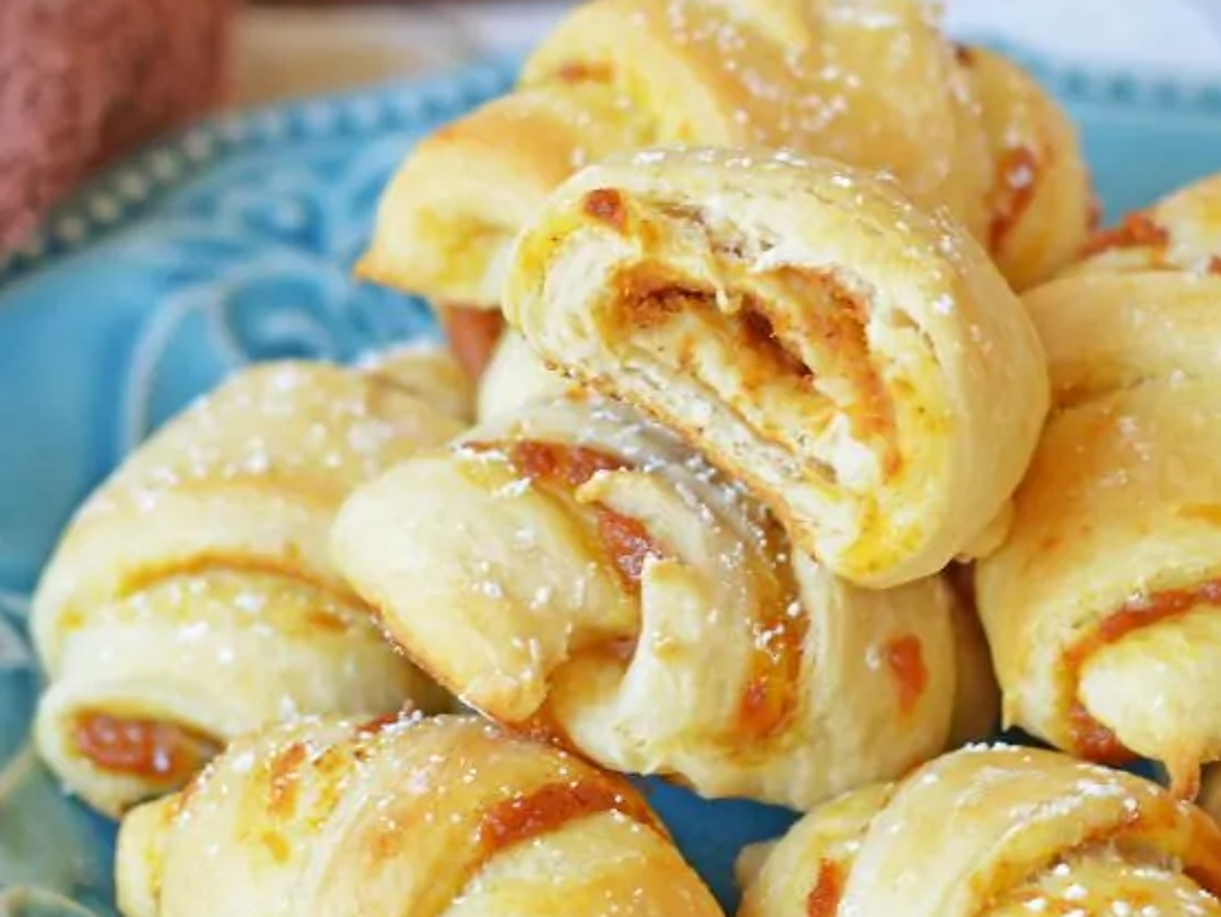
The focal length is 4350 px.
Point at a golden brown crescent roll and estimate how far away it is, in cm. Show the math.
Position in the image: (741, 95)
Edges: (408, 153), (1047, 100)
Size in pixels = √((1047 − 408)² + (153 − 100)²) = 641 px
Real size ≈ 7.0 cm
Depth = focal length × real size ÷ size in pixels = 4350 × 7.0 ÷ 641 = 47.5 cm
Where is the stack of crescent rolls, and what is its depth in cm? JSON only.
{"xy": [851, 624], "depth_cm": 43.9}
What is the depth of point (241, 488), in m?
0.465
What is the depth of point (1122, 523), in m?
0.438
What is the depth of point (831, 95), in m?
0.473
